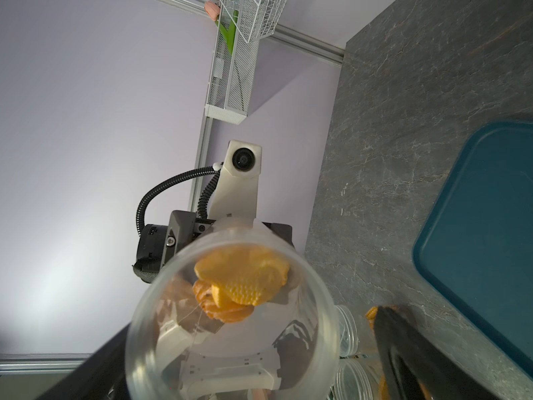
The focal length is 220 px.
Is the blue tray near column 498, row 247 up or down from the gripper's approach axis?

It's down.

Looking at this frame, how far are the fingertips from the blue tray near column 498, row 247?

32.3 cm away.

